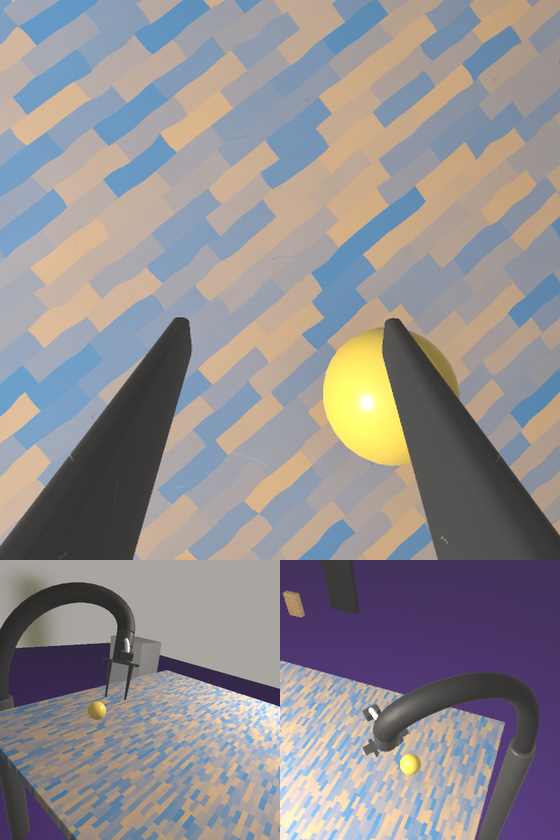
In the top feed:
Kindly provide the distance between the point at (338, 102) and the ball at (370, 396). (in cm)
The distance is about 16.3 centimeters.
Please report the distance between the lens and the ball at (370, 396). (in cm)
It's roughly 19.1 centimeters from the lens.
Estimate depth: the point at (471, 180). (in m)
That's 0.258 meters.
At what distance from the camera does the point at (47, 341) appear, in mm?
About 234 millimeters from the camera.
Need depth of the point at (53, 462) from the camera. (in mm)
It's about 235 millimeters away.
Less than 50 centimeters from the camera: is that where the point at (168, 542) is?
yes
